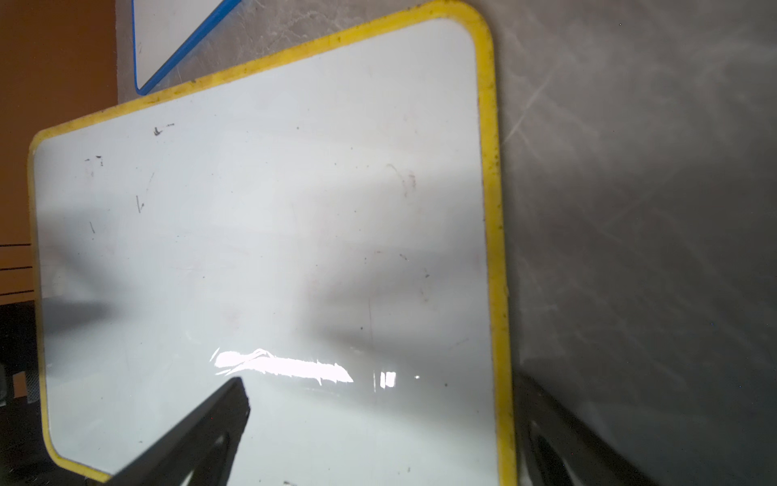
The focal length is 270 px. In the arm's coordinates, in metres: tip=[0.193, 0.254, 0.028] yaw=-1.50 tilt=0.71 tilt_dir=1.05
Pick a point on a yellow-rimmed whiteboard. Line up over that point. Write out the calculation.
Yellow-rimmed whiteboard: pixel (268, 237)
Where the gripper would land: (413, 366)
Error right in the picture ≈ -0.069 m
Error up in the picture ≈ 0.047 m
Picture right, in the arm's axes = (cos(yaw), sin(yaw)) = (cos(-1.50), sin(-1.50)) = (0.071, -0.997)
Picture up, in the arm's axes = (-sin(yaw), cos(yaw)) = (0.997, 0.071)
Move = error right · picture right + error up · picture up = -0.069 · (0.071, -0.997) + 0.047 · (0.997, 0.071) = (0.042, 0.072) m
Goal = tip + move = (0.193, 0.254) + (0.042, 0.072) = (0.235, 0.326) m
Length of the move = √(0.042² + 0.072²) = 0.083 m
Lined up before the move (within 0.02 m)? 0.083 ≥ 0.02, so no
